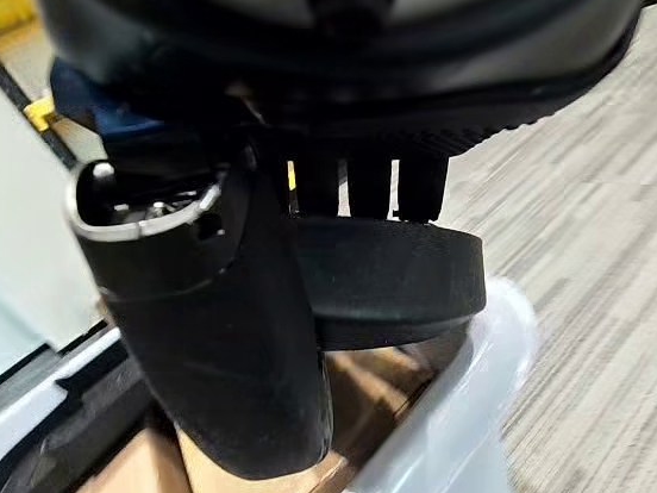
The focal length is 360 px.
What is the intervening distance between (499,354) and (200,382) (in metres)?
0.132

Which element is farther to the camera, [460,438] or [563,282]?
[563,282]

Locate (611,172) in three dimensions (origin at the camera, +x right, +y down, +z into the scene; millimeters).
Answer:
(844, -222, 1059)

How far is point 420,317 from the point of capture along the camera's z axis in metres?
0.083

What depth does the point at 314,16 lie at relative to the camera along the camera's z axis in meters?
0.048

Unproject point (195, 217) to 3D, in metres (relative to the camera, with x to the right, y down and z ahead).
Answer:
(-0.021, -0.005, 0.058)

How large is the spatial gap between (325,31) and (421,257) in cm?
5.4

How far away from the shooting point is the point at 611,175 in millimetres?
1044

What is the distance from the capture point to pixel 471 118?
0.058m

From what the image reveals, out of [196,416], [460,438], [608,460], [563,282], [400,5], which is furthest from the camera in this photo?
[563,282]

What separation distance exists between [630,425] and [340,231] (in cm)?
70.6

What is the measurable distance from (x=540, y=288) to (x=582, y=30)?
0.921m

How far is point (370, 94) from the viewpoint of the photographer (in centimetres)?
5.5

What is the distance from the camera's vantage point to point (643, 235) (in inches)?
32.10

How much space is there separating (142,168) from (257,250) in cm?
2.4

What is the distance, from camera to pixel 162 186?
0.062 metres

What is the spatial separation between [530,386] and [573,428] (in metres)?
0.099

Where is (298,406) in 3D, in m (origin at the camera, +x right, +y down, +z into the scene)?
(-0.007, 0.034, 0.076)

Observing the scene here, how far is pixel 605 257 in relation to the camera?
81.5 centimetres

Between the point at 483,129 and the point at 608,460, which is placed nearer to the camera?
the point at 483,129

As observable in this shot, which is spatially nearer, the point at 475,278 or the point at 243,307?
the point at 243,307

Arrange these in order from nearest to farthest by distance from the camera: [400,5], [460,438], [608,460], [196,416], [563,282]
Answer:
[400,5] → [196,416] → [460,438] → [608,460] → [563,282]

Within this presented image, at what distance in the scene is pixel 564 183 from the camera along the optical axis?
1.125m
